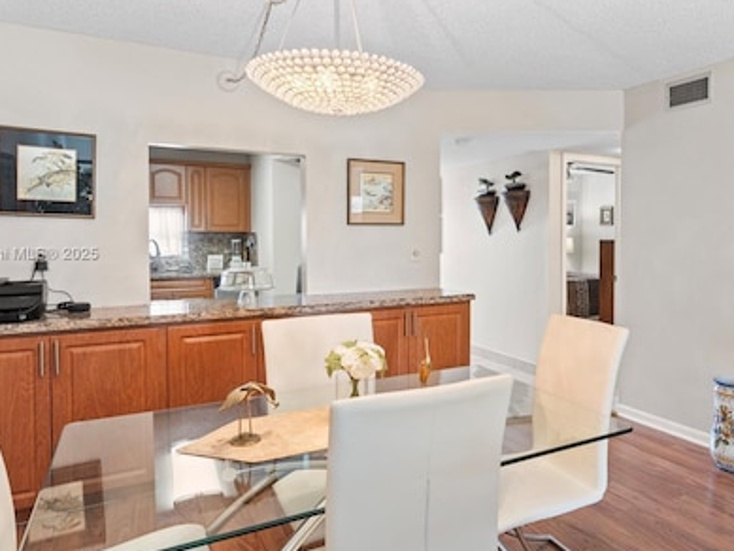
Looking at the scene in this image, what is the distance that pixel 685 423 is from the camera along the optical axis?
346 cm

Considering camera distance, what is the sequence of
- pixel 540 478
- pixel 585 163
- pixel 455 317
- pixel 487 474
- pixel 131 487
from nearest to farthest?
pixel 487 474, pixel 131 487, pixel 540 478, pixel 455 317, pixel 585 163

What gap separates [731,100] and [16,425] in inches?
162

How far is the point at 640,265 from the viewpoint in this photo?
378 centimetres

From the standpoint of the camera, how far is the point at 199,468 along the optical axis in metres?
1.74

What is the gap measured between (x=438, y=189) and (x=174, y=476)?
2.90m

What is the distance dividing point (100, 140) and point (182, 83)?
1.78 feet

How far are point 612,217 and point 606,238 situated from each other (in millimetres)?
247

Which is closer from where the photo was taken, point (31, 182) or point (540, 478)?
point (540, 478)

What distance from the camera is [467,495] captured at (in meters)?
1.32

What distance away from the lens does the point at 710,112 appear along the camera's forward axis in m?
3.20

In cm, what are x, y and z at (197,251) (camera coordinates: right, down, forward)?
(-172, -26, 629)

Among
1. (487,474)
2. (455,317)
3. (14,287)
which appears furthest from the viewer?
(455,317)

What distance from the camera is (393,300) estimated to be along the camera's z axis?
3.55 metres

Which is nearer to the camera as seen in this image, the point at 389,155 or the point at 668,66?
the point at 668,66

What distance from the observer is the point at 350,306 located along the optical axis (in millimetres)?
3381

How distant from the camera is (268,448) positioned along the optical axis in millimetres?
1776

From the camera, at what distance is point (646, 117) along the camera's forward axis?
365 cm

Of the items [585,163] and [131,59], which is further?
[585,163]

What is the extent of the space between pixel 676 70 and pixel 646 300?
156cm

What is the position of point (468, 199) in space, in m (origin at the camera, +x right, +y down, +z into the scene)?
(1.21, -0.90, 6.47)

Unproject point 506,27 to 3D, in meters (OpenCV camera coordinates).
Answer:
(0.71, -1.26, 2.74)

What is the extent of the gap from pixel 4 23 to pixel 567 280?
4.46m
